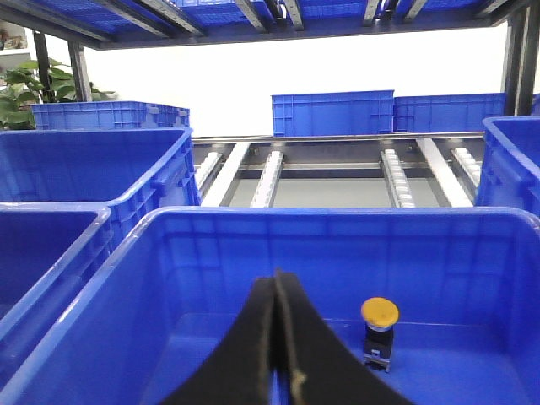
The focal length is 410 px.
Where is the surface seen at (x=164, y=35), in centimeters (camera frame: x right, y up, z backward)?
(-45.9, 66.8, -175.2)

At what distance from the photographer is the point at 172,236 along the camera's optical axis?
49.5 centimetres

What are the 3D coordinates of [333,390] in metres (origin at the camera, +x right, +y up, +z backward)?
(0.009, -0.030, -0.064)

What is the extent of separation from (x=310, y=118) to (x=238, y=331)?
129.5 centimetres

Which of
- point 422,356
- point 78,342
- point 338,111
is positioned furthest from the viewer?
point 338,111

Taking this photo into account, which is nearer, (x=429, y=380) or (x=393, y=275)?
(x=429, y=380)

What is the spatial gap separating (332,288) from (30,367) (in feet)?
1.039

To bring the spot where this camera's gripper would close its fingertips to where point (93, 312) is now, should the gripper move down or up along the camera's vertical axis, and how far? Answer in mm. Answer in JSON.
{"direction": "down", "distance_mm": 70}

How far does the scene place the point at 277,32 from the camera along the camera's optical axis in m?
1.740

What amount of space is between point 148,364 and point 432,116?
1417 mm

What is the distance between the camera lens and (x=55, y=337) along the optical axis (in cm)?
31.7

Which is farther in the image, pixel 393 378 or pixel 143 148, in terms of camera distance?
pixel 143 148

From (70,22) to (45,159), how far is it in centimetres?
101.1

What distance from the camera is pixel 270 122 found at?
1.430 m

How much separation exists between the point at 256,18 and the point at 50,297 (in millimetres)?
1382

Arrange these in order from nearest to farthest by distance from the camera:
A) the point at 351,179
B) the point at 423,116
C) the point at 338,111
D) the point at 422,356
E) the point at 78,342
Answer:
the point at 78,342, the point at 422,356, the point at 351,179, the point at 338,111, the point at 423,116

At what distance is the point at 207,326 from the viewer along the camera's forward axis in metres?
0.522

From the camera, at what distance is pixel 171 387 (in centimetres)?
44.8

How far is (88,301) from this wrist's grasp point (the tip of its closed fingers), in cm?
29.1

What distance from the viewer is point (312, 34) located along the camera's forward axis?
67.70 inches

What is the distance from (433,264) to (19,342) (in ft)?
1.352

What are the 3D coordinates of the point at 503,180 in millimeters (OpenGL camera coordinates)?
(329, 19, -596)

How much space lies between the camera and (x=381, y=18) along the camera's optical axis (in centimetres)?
166.3

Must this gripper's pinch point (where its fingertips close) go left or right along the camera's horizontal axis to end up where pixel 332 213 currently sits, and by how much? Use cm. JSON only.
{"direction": "right", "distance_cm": 6.4}

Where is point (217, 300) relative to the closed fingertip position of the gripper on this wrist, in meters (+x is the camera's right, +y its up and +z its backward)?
(-0.072, -0.105, -0.413)

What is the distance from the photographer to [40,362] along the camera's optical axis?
0.295 metres

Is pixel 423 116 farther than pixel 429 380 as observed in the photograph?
Yes
